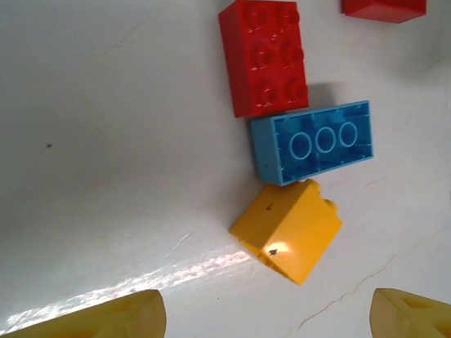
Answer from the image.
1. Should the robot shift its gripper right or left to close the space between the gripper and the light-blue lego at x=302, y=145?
Right.
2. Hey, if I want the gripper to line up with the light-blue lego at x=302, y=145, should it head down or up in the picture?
Up.
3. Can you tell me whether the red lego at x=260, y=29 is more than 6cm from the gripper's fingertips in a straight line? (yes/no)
Yes.
